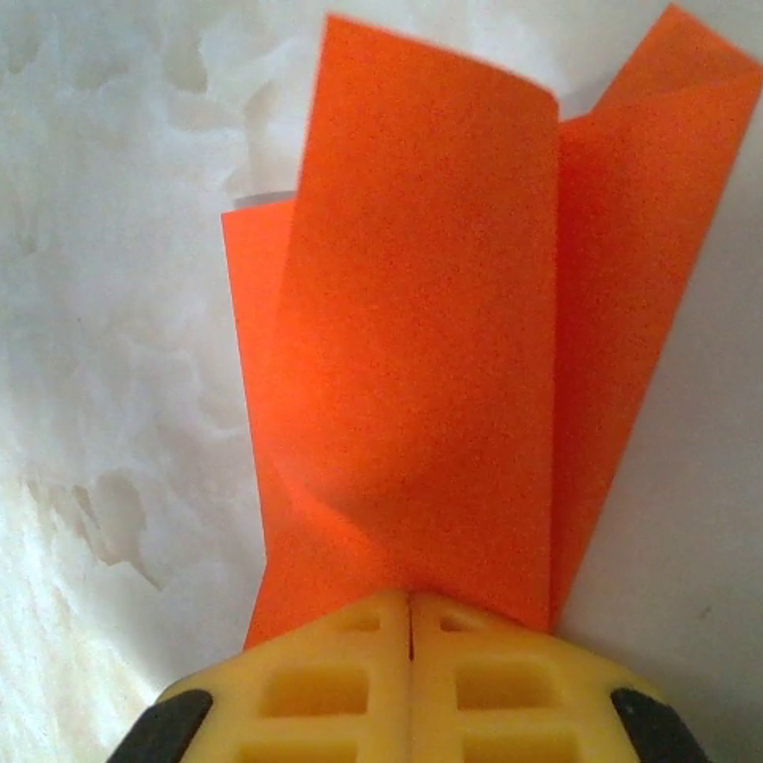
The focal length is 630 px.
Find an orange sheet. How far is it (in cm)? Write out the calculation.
Location: (457, 302)
Opposite edges: (491, 67), (506, 614)
Apparent span = √((506 − 491)² + (614 − 67)²) = 547 px
Actual span ≈ 6.3 cm
Depth = focal length × actual span / apparent span = 630 × 6.3 / 547 = 7.3 cm
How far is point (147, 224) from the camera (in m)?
0.127
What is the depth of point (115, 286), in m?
0.140
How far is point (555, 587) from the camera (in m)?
0.077
